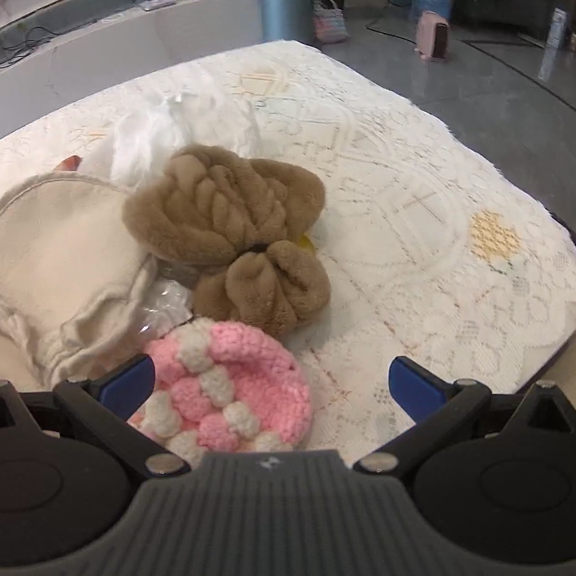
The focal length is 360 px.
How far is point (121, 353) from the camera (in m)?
0.155
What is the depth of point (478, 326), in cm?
20.3
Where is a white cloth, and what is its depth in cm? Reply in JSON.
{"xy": [414, 208], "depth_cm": 26.6}
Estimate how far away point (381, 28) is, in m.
1.662
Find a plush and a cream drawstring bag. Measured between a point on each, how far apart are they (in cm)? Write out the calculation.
Plush: pixel (220, 212), depth ≈ 18.3 cm
Cream drawstring bag: pixel (44, 289), depth ≈ 16.6 cm
Difference across the image ≈ 10.3 cm
Depth difference = 18.3 − 16.6 = 1.7 cm
Straight-line distance = √(difference across the image² + depth difference²) = √(10.3² + 1.7²) = 10.4 cm
